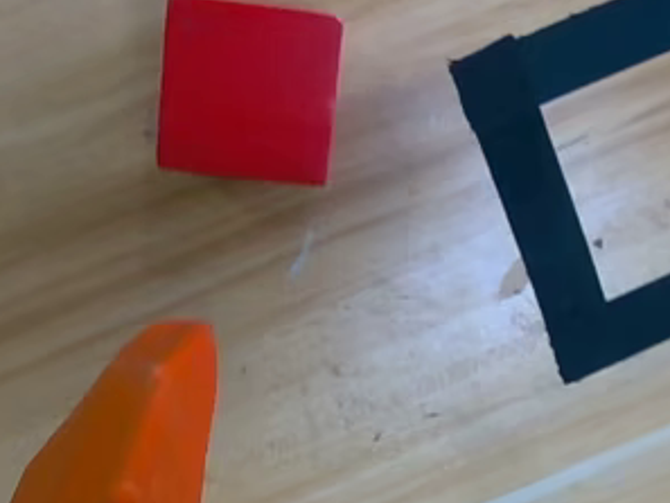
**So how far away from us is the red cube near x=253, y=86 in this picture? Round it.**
21 cm.

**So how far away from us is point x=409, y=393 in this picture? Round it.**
27 cm.

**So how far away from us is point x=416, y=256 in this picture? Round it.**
26 cm.

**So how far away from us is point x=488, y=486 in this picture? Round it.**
27 cm.

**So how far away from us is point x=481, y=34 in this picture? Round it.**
25 cm.

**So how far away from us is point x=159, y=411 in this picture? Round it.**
11 cm.

